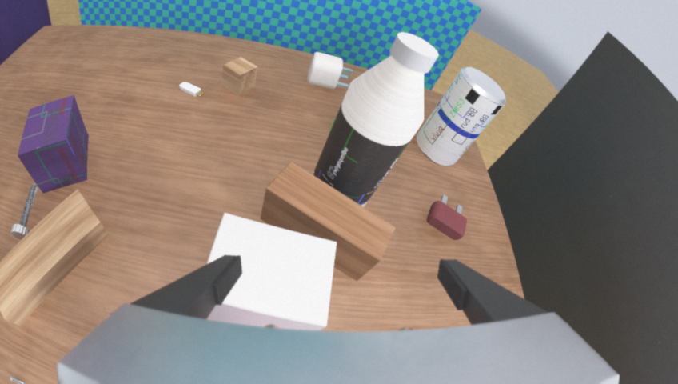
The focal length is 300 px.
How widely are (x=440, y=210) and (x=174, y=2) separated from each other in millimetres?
608

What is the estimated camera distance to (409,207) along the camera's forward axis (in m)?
0.32

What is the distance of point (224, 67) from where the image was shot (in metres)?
0.32

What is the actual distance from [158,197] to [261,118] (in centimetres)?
14.9

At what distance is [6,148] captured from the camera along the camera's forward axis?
186 millimetres

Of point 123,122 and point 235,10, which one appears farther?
point 235,10

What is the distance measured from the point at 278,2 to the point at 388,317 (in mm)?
546

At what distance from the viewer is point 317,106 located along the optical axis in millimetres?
370

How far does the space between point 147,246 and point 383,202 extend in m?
0.23

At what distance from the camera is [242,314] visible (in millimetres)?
158

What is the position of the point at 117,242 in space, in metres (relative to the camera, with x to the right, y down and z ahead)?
(-0.185, 0.042, 0.198)

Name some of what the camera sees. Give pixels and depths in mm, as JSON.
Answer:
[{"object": "bottle", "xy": [376, 120], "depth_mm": 194}, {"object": "bolt", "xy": [21, 228], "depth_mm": 150}, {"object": "box", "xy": [275, 275], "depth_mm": 160}, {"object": "plug", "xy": [447, 219], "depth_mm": 301}, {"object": "can", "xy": [460, 117], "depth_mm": 316}, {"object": "block", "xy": [327, 219], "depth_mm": 219}]

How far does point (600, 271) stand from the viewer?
347 mm

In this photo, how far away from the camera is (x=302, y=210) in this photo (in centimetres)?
21.7

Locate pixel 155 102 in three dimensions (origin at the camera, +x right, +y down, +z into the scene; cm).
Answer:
(-21.4, -10.5, 29.2)

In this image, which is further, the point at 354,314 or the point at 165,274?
the point at 354,314

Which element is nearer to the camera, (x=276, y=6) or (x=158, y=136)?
(x=158, y=136)

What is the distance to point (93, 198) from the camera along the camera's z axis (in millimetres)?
208
